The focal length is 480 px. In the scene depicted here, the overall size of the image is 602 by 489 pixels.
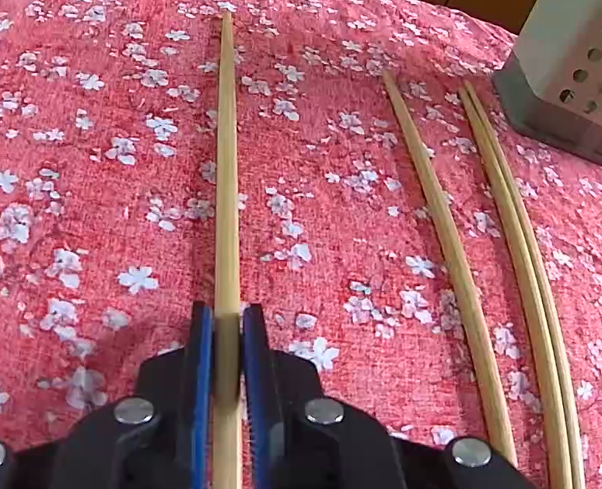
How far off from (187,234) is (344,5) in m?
0.189

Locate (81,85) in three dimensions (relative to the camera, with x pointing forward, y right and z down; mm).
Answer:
(167, -86, -63)

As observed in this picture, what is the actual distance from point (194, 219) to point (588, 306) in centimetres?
16.1

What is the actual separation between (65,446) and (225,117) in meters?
0.135

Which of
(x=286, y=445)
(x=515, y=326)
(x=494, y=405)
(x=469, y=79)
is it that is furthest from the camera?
(x=469, y=79)

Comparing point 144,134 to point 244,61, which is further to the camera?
point 244,61

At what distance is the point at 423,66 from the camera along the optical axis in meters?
0.240

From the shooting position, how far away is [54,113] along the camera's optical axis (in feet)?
0.511

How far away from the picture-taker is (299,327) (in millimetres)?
135

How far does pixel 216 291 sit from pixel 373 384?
0.171 ft

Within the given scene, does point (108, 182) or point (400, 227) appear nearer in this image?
point (108, 182)

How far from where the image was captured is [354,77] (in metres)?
0.216

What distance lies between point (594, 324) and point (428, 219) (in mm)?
87

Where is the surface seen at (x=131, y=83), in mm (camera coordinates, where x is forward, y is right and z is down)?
(175, -67, -64)

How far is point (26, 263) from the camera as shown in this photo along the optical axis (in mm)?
121

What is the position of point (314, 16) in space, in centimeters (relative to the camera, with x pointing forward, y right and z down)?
(24.0, 1.1, -12.3)

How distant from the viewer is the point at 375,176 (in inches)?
7.11

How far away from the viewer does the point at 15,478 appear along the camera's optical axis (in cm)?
6.0

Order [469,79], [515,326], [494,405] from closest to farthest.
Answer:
1. [494,405]
2. [515,326]
3. [469,79]

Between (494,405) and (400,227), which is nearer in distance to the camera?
(494,405)

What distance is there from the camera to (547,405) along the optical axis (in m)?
0.139

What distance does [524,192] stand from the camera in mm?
204

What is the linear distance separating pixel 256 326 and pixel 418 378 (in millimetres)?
57
